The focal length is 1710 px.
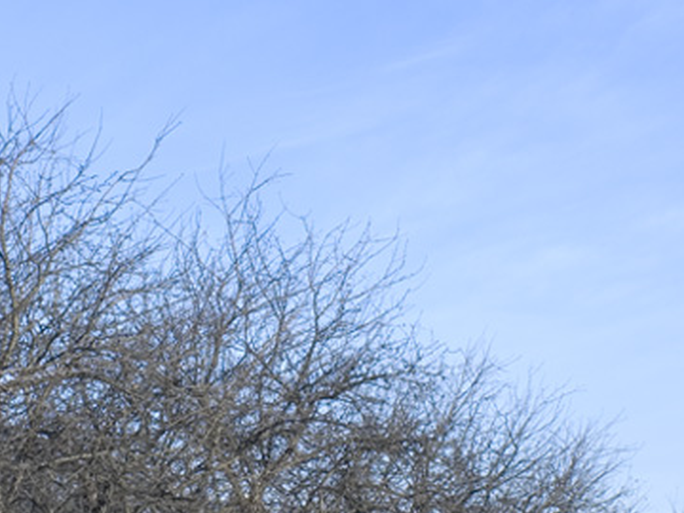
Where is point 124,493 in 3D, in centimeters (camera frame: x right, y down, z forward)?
(-312, 339, 2437)

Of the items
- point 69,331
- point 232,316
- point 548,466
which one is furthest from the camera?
point 548,466

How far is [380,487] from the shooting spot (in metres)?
29.1

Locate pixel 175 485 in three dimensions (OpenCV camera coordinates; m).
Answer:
(-2.52, 3.47, 25.84)

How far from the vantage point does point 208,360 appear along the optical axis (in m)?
28.3

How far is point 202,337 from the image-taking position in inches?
1109

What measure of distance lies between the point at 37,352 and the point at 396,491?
377 inches

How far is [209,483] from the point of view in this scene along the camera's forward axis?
27033 millimetres

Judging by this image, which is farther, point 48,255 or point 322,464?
point 322,464

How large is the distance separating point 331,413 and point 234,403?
4.04 metres

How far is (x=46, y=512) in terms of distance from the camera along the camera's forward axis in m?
25.9

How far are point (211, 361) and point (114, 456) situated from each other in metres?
3.45

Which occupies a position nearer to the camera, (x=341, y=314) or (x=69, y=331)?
(x=69, y=331)

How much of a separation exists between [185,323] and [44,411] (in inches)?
152

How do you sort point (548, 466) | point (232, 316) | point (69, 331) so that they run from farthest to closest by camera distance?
point (548, 466), point (232, 316), point (69, 331)

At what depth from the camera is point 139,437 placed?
25.5 metres

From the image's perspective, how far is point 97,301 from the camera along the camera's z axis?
76.5 feet

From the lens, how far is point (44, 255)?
24.1 m

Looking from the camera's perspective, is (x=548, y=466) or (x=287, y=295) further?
(x=548, y=466)

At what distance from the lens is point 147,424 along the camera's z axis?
25.1m

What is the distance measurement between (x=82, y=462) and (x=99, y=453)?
1.11m

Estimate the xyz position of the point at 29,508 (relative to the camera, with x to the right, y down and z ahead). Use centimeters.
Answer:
(-523, 422, 2843)

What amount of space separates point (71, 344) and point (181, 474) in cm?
350
